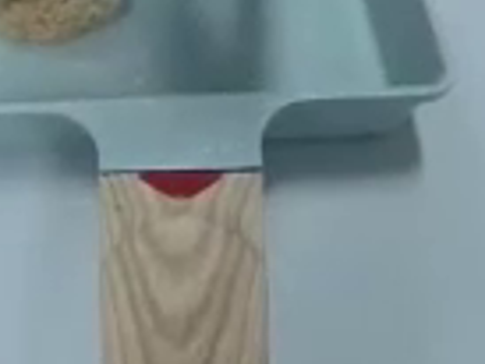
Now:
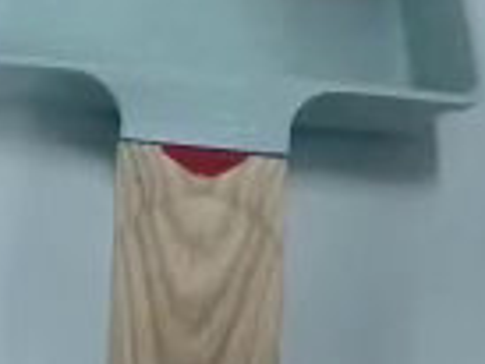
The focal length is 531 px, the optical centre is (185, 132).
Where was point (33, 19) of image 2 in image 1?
[12, 70]
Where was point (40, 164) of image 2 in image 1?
[23, 204]
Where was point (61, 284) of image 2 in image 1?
[47, 318]
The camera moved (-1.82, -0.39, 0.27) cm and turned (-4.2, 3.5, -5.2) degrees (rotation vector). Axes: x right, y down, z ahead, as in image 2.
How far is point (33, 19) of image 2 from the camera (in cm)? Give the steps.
In image 1: (12, 70)
Lens distortion: small
Without the rotation = (12, 70) rotated by (4.2, -3.5, 5.2) degrees = (-19, 11)
Disparity in x = -19 - 33 = -52 px
Pixels from centre = -19 - 185 = -204 px
Depth = (focal length * move right - pixels from centre * move ahead) / disparity = (531 * (-1.82) - (-204) * 0.27) / (-52) = (-966.42 - (-55.08)) / (-52) = -911.34 / (-52) = 17.5 cm
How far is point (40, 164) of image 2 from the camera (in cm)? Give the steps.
In image 1: (23, 204)
Lens distortion: small
Without the rotation = (23, 204) rotated by (4.2, -3.5, 5.2) degrees = (-16, 149)
Disparity in x = -16 - 40 = -56 px
Pixels from centre = -16 - 185 = -201 px
Depth = (focal length * move right - pixels from centre * move ahead) / disparity = (531 * (-1.82) - (-201) * 0.27) / (-56) = (-966.42 - (-54.27)) / (-56) = -912.15 / (-56) = 16.3 cm
